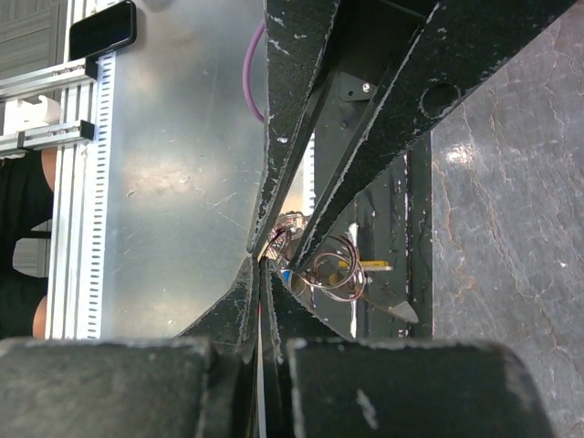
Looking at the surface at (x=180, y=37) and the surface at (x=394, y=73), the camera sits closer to the surface at (x=394, y=73).
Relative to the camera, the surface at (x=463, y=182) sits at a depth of 0.457 metres.
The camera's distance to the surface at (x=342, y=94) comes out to 0.503 metres.
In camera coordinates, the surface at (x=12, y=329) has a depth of 0.758 metres.
